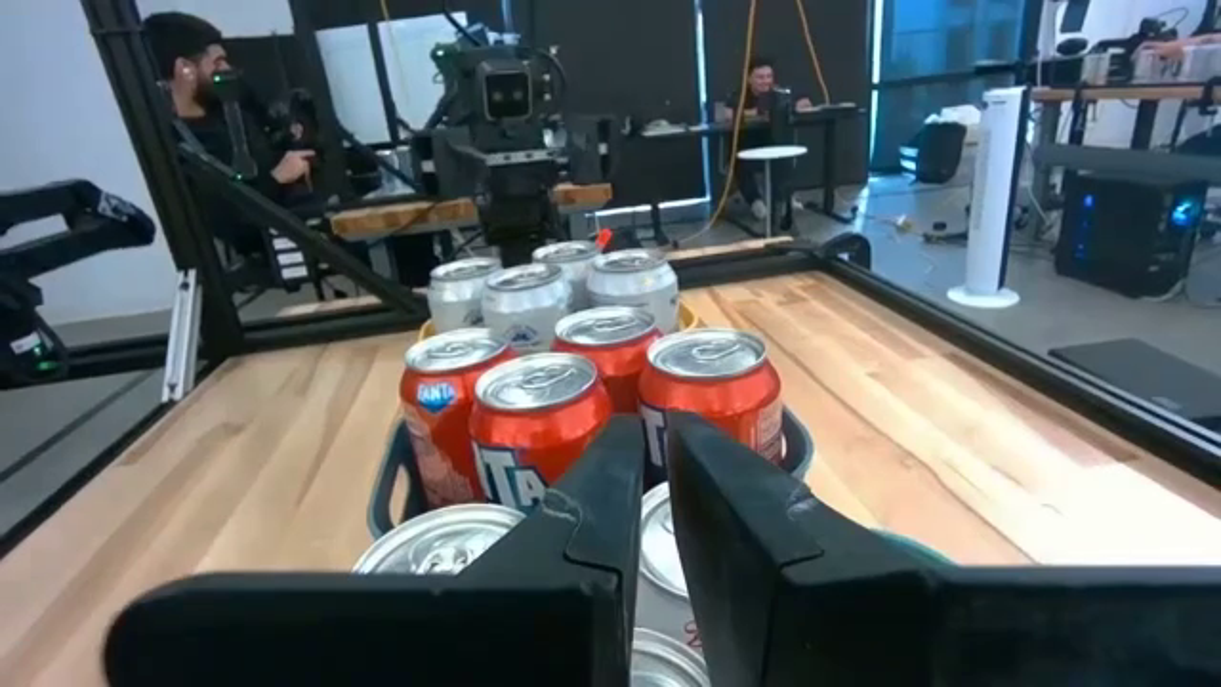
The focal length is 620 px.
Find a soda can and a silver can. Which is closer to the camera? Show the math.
Soda can: pixel (540, 416), depth ≈ 24.6 cm
Silver can: pixel (634, 279), depth ≈ 42.2 cm
Compare the depths: 24.6 < 42.2
Answer: soda can
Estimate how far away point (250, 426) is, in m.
0.544
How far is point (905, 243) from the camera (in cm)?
385.0
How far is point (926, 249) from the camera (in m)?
3.720
